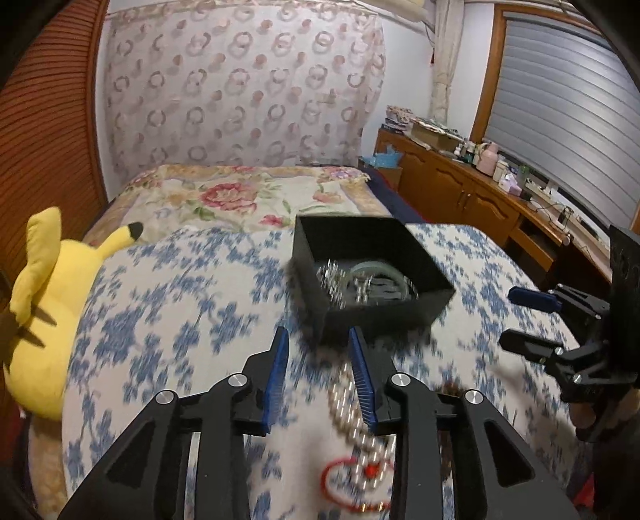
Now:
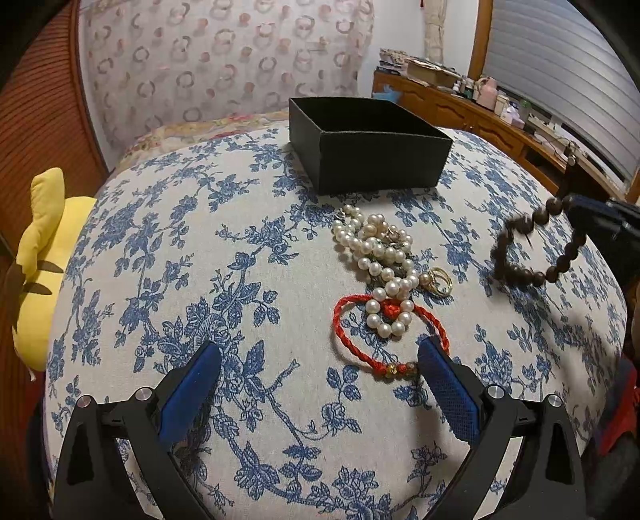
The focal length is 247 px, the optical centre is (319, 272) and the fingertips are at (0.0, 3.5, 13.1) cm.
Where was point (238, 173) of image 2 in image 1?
[239, 302]
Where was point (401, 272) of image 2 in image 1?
[383, 440]
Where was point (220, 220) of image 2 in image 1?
[223, 368]
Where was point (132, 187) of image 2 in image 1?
[130, 282]
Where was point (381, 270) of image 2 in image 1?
[367, 442]
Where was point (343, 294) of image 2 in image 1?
[333, 458]
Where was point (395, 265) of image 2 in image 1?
[380, 434]
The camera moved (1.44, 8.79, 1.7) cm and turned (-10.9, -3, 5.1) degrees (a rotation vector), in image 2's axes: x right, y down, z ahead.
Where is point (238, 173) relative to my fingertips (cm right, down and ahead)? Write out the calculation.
Same point in image 1: (239, 302)
Lens distortion: too large to triangulate
Depth ≈ 21.8 cm
Right of the camera ≈ -7.9 cm
Down from the camera ≈ -9.6 cm
Offset = (right, down, depth) - fingertips = (-7.9, -9.6, 21.8) - (0.0, 3.5, 13.1) = (-7.9, -13.1, 8.7) cm
Is that point where the fingertips would close? no
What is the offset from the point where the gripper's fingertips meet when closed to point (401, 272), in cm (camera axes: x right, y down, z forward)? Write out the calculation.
Same point in image 1: (383, 440)
Lens distortion: too large to triangulate
Depth ≈ 14.4 cm
Right of the camera = (x - centre x) × depth / focal length = (401 - 319) × 14.4 / 247 = 4.8 cm
Down from the camera = (y - centre y) × depth / focal length = (272 - 272) × 14.4 / 247 = 0.0 cm
Offset = (right, down, depth) - fingertips = (4.8, 0.0, 14.4) - (0.0, 3.5, 13.1) = (4.8, -3.5, 1.3) cm
Is that point where the fingertips would close? no
